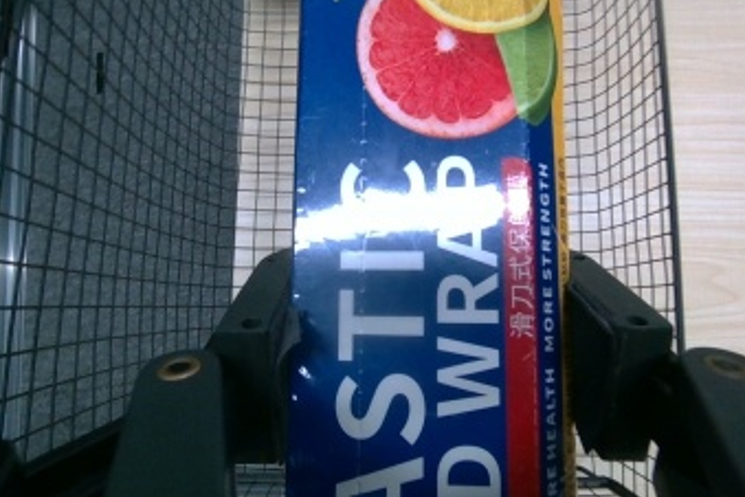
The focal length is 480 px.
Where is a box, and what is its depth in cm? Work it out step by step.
Pixel: (427, 383)
Opposite edges: (295, 250), (563, 250)
Apparent span = 563 - 295 = 268 px
True span ~ 4.7 cm
Depth = focal length * true span / apparent span = 480 * 4.7 / 268 = 8.4 cm
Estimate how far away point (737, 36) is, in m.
0.372
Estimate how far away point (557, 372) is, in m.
0.079
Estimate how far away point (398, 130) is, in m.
0.086
